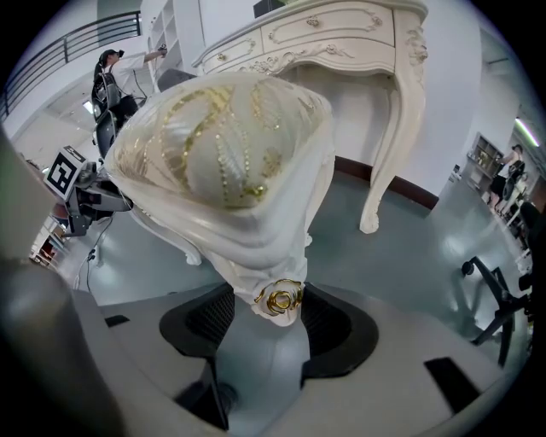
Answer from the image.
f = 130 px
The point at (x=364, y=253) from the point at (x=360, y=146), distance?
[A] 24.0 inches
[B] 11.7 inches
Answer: A
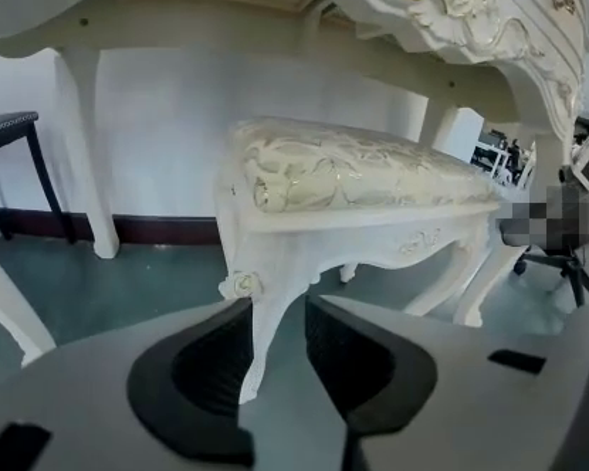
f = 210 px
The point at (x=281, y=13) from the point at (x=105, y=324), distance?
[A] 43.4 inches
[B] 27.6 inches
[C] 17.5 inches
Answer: B
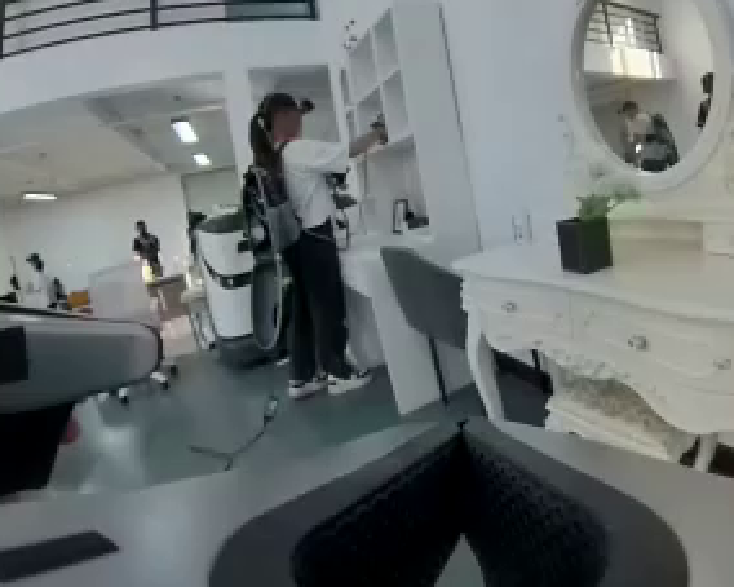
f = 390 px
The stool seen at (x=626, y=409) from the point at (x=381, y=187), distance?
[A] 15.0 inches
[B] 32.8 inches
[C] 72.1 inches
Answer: C
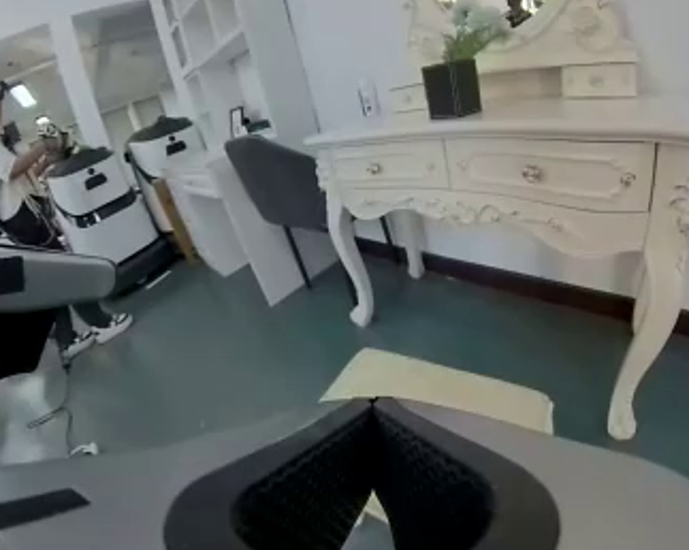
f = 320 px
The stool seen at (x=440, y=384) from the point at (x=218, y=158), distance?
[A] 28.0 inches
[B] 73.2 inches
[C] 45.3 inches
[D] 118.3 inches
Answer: C
